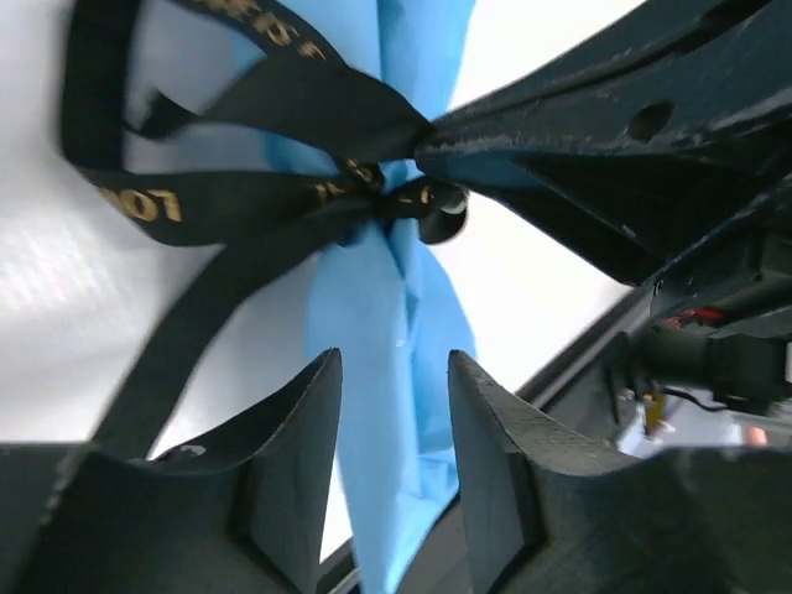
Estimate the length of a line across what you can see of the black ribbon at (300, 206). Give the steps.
Real size ≈ 10.6 cm
Edge pixels: (137, 225), (458, 188)
Size in pixels = √((458 − 137)² + (225 − 188)²) = 323 px
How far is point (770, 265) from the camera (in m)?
0.095
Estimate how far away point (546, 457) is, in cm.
6.9
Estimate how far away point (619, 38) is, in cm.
10.7
